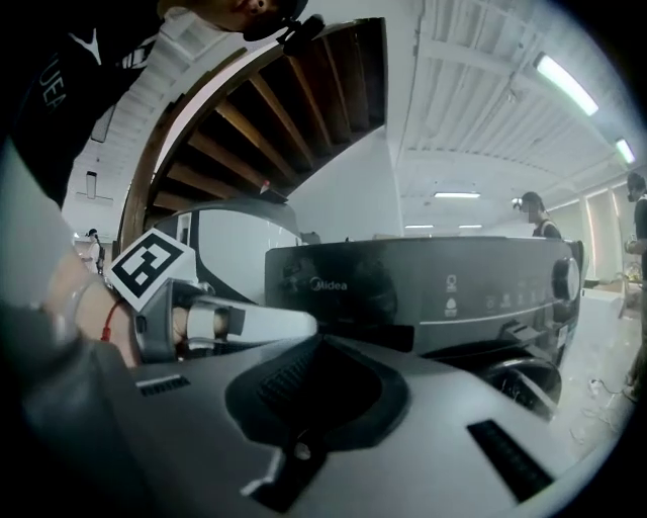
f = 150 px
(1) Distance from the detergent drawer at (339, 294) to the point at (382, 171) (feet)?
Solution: A string stretched from the point at (382, 171) to the detergent drawer at (339, 294) would measure 6.1 ft.
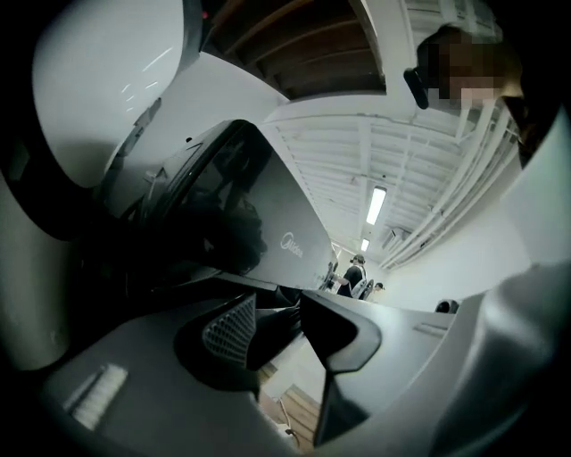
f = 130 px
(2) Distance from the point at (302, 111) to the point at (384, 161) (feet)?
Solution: A string stretched from the point at (384, 161) to the point at (302, 111) would measure 4.5 ft.
